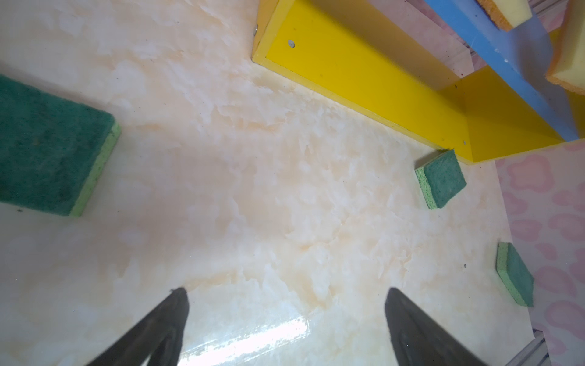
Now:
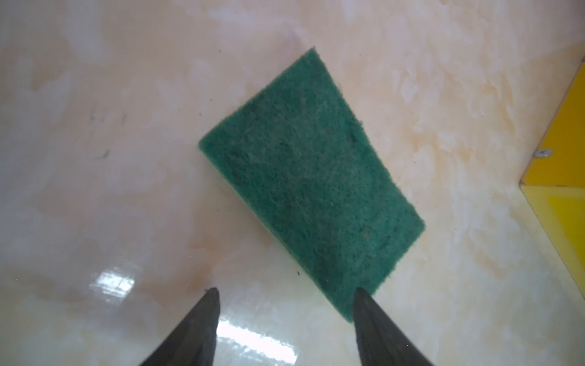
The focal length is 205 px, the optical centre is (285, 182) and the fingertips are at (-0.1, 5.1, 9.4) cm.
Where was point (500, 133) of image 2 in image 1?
[207, 29]
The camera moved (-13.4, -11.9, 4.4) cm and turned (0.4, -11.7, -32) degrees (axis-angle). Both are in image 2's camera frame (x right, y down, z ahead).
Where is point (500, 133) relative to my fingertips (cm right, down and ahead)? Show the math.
Match in image 1: (207, 29)
Lens distortion: small
Corrected for the turn = (207, 29) rotated by (-0.4, 11.7, 32) degrees = (339, 27)
Shift in x = 339 - 500 = -161 px
Pixels from centre = 339 - 285 = 54 px
Depth = (focal length · move right - pixels from centre · move ahead) / shift = (205 · (-13.4) - 54 · 4.4) / (-161) = (-2747 - 237.6) / (-161) = -2984.6 / (-161) = 18.5 cm
Right of the camera ≈ 19.5 cm
Down from the camera ≈ -4.2 cm
From the fingertips = (right, down, depth) - fingertips = (19.5, -4.2, 18.5) - (-0.1, 5.1, 9.4) = (19.6, -9.3, 9.1) cm
If I closed now, would that point be between the fingertips? no
